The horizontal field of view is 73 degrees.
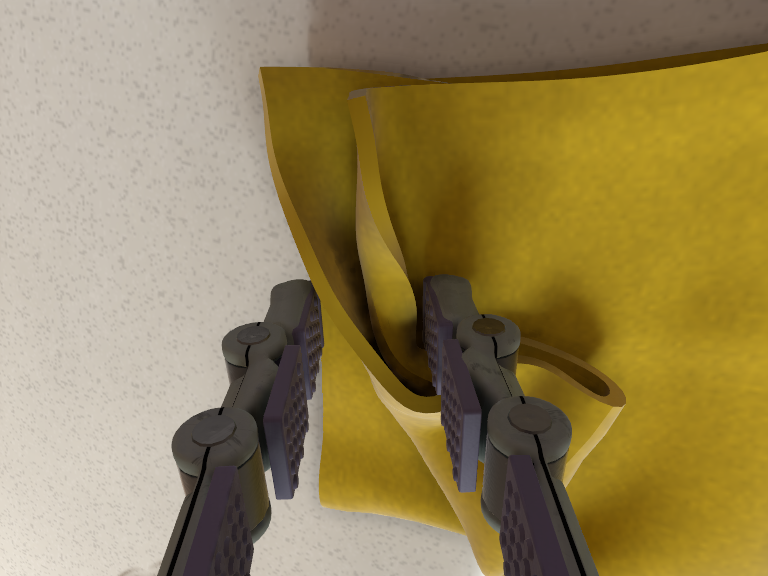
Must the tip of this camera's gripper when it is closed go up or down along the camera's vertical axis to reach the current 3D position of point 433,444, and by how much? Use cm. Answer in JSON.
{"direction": "down", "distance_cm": 3.3}

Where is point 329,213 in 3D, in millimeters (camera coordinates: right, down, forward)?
(-16, -22, 151)

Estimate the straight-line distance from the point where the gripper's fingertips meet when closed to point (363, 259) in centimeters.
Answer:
2.4

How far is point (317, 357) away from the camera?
143mm

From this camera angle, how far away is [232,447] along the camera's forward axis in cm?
9.0

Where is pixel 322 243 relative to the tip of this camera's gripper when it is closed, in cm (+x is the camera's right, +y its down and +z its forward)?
(-1.4, -2.8, 0.5)

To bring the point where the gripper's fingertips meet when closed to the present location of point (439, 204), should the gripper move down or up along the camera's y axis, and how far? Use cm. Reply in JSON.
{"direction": "up", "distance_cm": 3.9}

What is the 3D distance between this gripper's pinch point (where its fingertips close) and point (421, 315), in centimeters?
2.8

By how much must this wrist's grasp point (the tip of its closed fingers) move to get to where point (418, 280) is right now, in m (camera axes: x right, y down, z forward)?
(0.014, -0.017, 0.019)

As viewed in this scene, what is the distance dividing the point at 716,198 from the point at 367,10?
11.3cm

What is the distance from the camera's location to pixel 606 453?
6.12 inches

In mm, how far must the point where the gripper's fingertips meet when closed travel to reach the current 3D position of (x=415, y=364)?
19

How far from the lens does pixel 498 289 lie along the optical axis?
5.97 inches

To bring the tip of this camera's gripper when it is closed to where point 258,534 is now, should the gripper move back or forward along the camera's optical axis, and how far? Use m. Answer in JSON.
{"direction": "back", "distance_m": 0.040}

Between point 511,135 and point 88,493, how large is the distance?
0.908 ft

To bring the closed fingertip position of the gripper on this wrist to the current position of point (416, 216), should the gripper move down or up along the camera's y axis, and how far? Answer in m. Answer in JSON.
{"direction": "up", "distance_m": 0.036}

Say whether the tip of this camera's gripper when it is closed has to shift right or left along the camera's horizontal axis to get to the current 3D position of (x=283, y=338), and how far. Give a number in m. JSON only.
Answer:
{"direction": "left", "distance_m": 0.021}

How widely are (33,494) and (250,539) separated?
0.27 m

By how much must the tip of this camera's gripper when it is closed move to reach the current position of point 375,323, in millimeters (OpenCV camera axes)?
(1, -5, 11)

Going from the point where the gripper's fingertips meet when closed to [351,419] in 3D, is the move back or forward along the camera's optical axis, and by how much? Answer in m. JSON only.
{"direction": "forward", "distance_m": 0.054}
